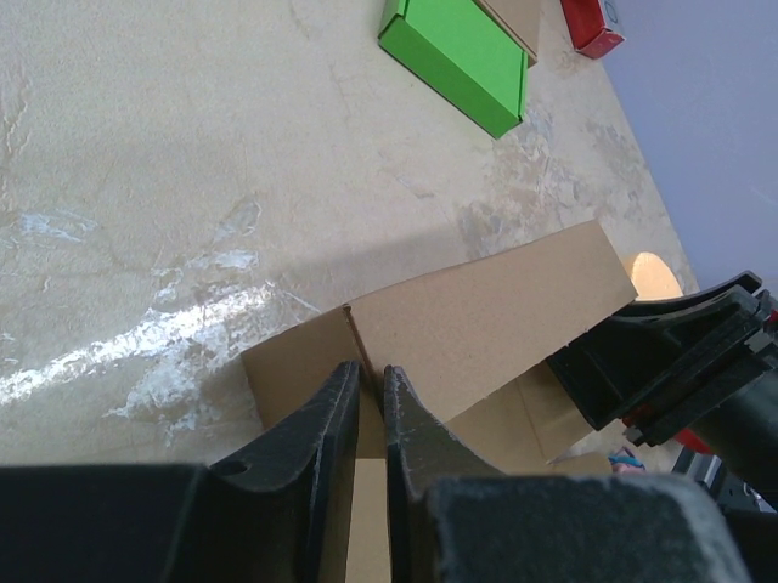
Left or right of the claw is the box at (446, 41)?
right

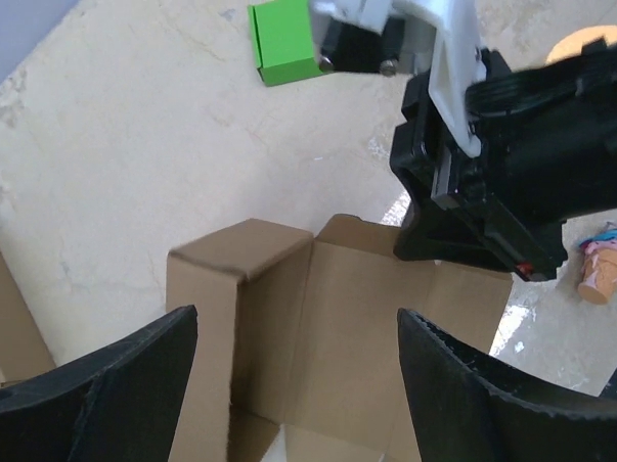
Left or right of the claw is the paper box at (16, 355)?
left

